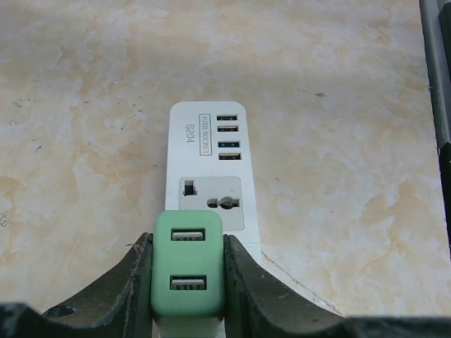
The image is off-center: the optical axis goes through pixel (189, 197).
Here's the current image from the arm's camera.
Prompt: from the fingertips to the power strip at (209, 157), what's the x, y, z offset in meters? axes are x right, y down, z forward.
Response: (0.011, -0.043, 0.058)

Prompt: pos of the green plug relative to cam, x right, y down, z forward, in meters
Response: (-0.001, 0.030, 0.119)

